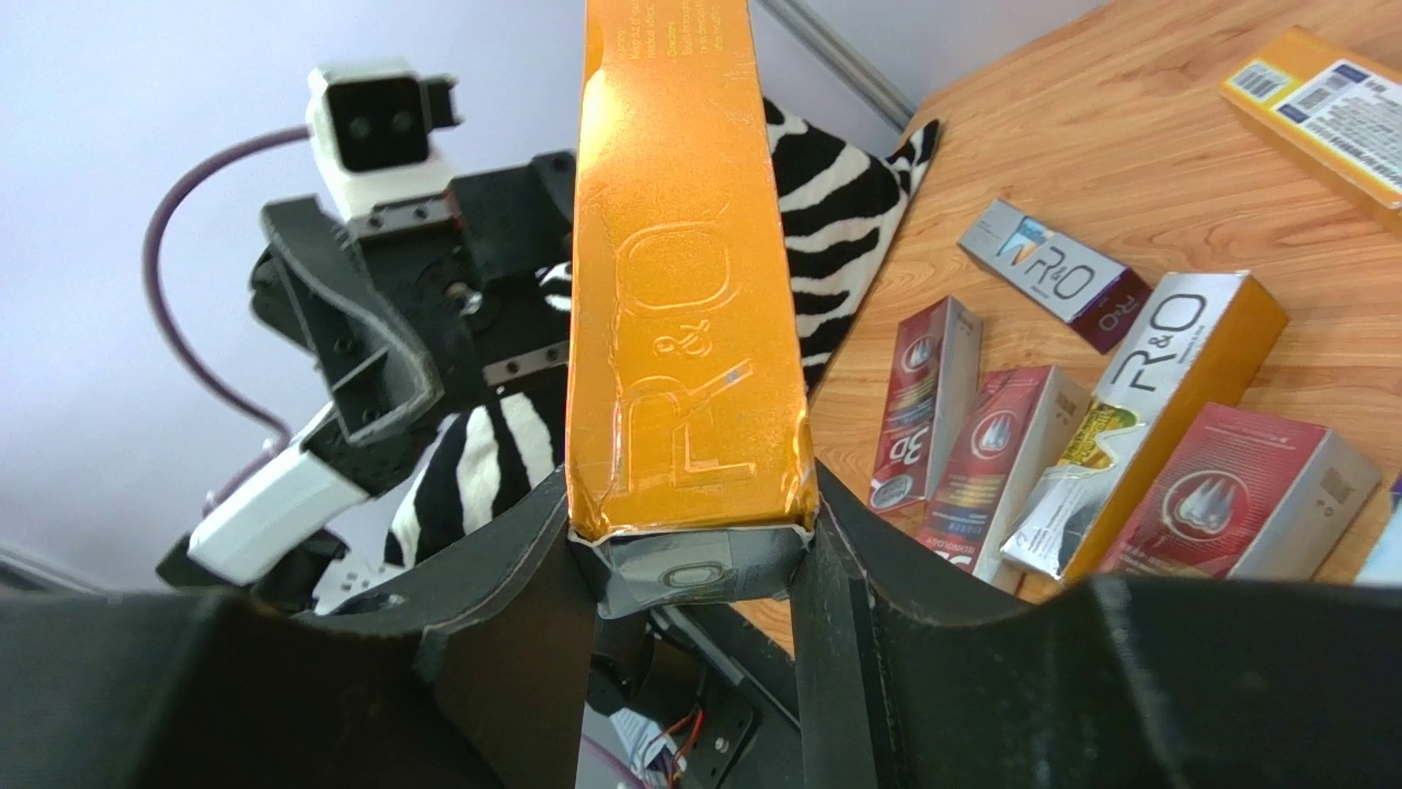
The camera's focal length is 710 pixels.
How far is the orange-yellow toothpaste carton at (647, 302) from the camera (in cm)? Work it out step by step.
True size ≈ 3.8 cm
Edges: (572, 311), (788, 286)
Apparent size = √((788 - 572)² + (311 - 286)²) = 217 px
Distance from the camera = focal length × true size / apparent size = 710 × 3.8 / 217 = 12.4 cm
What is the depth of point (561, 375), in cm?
33.3
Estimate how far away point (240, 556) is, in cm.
50.9
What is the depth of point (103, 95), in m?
0.701
